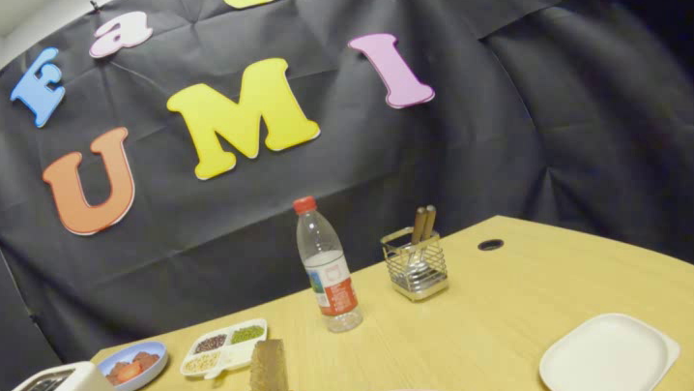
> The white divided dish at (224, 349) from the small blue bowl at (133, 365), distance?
0.200 m
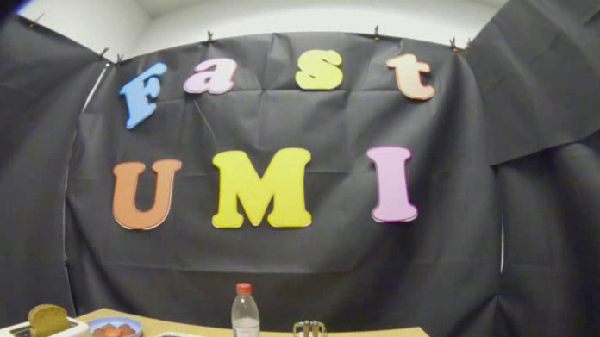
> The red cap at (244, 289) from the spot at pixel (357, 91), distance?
0.904 m
